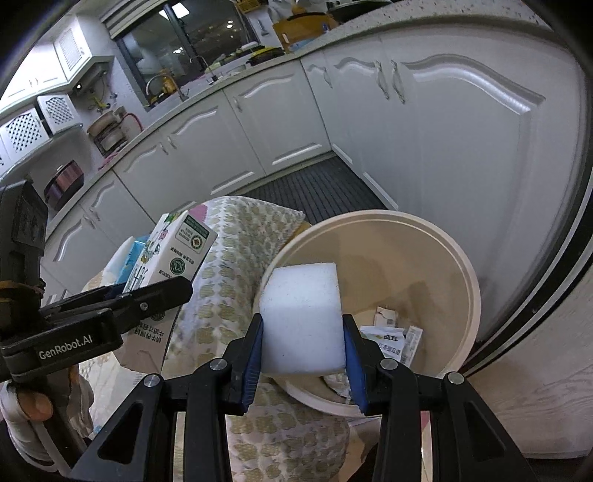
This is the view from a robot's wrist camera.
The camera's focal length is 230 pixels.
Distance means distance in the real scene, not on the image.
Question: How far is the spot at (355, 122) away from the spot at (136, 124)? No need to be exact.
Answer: 179 centimeters.

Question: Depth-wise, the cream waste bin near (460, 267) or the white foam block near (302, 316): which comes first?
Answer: The white foam block.

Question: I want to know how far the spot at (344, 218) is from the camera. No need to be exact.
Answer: 33 centimeters.

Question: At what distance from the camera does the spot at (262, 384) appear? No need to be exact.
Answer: 20 centimeters.

